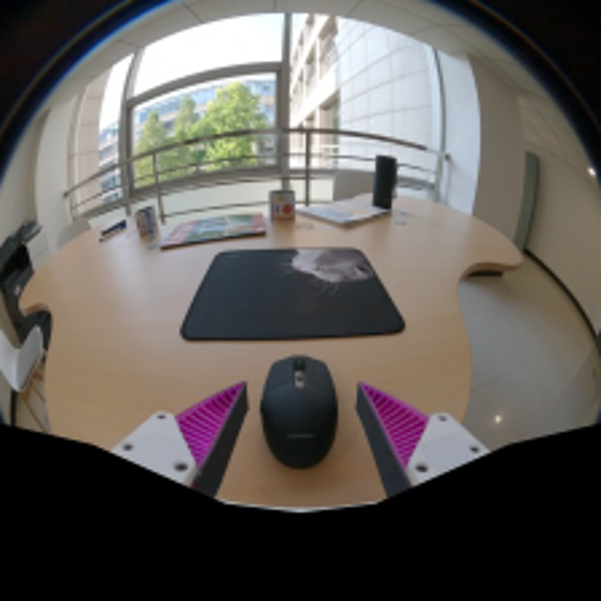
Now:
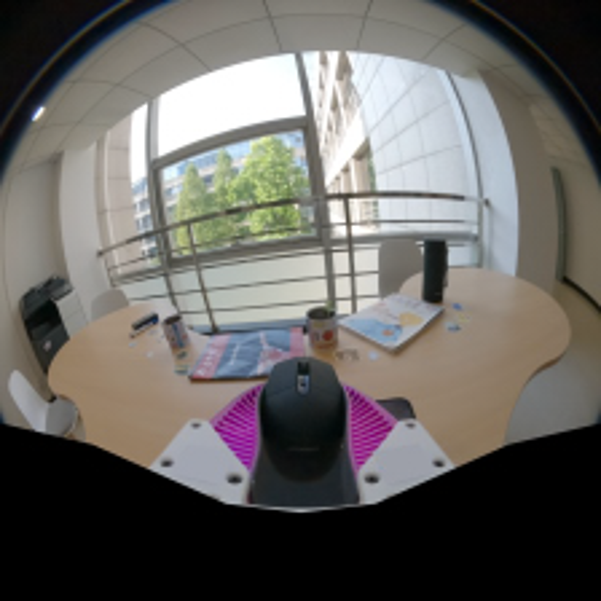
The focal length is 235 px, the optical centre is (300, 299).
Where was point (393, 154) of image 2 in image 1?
[360, 103]
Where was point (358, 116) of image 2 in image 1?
[332, 71]
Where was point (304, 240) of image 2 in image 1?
[263, 168]
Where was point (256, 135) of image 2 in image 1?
[232, 74]
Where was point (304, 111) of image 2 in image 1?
[281, 57]
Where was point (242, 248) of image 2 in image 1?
[201, 175]
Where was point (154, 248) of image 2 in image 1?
[117, 181]
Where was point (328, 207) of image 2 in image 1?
[290, 140]
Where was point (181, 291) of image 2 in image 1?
hidden
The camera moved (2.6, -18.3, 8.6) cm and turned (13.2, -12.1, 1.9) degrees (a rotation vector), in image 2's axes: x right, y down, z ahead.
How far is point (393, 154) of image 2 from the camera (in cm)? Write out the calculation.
Match in image 1: (360, 103)
Lens distortion: too large to triangulate
Estimated depth ≈ 195.8 cm
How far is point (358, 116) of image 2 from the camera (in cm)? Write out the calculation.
Match in image 1: (332, 71)
Lens distortion: too large to triangulate
Estimated depth ≈ 186.0 cm
